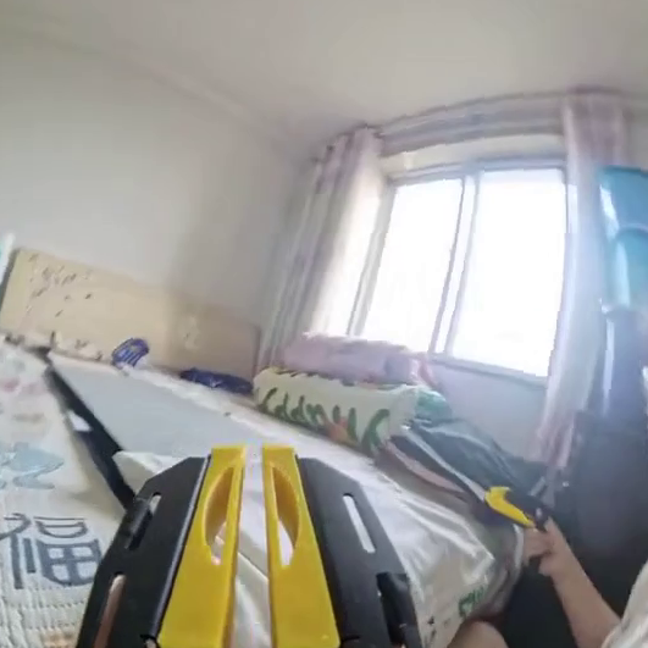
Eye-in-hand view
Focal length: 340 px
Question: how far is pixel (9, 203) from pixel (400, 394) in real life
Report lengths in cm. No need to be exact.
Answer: around 290 cm

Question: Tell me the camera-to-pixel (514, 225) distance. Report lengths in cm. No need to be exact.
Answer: around 234 cm

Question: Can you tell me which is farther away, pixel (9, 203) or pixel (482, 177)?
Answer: pixel (482, 177)

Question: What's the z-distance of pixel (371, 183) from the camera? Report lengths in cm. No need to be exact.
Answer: around 307 cm

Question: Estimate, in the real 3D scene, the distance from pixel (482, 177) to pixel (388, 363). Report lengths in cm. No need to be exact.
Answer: around 200 cm

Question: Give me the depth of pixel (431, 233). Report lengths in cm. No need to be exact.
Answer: around 279 cm

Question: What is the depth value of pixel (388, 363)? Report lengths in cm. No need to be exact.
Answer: around 165 cm

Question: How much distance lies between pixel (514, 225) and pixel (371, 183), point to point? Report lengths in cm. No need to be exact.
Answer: around 127 cm

